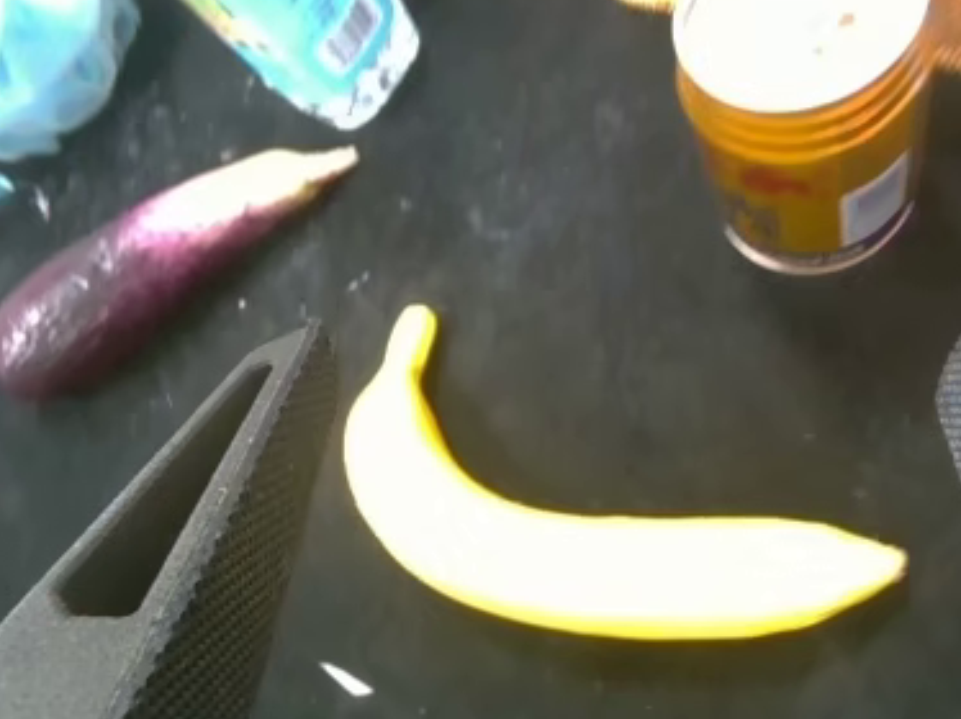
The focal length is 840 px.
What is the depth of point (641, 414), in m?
0.278
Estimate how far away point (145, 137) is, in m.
0.391
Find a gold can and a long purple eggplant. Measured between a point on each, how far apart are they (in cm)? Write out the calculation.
Gold can: at (800, 16), depth ≈ 19.9 cm
Long purple eggplant: at (80, 314), depth ≈ 32.6 cm
Gap in the image plane ≈ 25.5 cm
Depth gap = 32.6 − 19.9 = 12.7 cm
Straight-line distance = √(gap in the image plane² + depth gap²) = √(25.5² + 12.7²) = 28.5 cm
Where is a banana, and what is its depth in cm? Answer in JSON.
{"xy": [589, 573], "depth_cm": 23.9}
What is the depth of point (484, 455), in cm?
29.2
